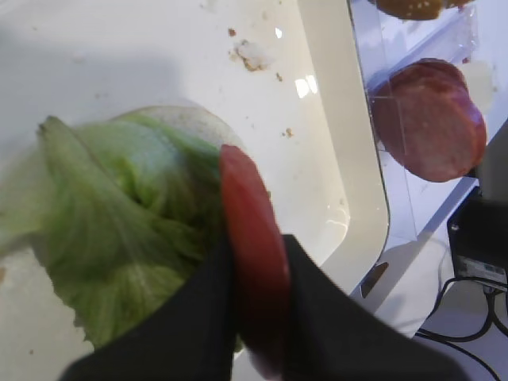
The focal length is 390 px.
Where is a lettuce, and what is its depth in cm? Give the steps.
Position in the image: (112, 239)
Edge pixels: (46, 270), (184, 131)
Size in pixels = sqrt((184 - 46)**2 + (270 - 131)**2) = 196 px
Physical size ~ 6.6 cm
Distance = focal length * physical size / size in pixels = 390 * 6.6 / 196 = 13.1 cm
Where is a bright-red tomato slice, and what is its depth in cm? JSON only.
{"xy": [252, 239], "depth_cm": 9.7}
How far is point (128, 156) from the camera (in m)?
0.12
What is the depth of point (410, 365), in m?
0.05
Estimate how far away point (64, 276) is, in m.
0.12
